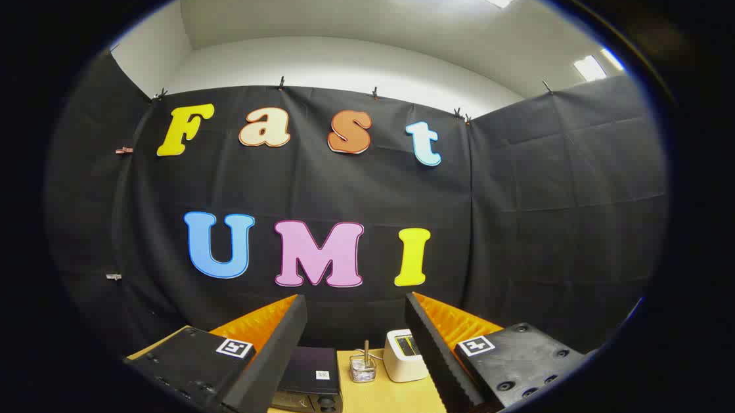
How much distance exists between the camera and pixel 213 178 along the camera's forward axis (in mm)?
748

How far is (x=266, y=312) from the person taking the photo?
0.347 feet

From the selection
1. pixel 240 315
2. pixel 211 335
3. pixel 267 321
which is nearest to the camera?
pixel 211 335

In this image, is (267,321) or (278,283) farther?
(278,283)

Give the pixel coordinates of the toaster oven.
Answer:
(308, 381)

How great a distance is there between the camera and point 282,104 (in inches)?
35.36

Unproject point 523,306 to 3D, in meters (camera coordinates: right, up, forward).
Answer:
(0.721, -0.523, 0.685)

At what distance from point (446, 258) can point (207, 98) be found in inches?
62.88

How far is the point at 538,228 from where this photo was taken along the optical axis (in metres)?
0.734

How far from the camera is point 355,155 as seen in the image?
94.2cm

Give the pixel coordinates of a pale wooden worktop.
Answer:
(385, 402)

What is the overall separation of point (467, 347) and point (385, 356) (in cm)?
71.2

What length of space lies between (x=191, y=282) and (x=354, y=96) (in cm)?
131.2

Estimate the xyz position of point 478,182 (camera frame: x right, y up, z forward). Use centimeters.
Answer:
(62.6, 15.5, 109.3)

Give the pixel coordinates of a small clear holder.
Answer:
(362, 367)

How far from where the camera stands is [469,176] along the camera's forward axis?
1.113m

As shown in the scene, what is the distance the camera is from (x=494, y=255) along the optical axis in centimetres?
91.8

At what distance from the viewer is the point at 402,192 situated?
97.1 centimetres

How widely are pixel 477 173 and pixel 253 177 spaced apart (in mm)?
1146
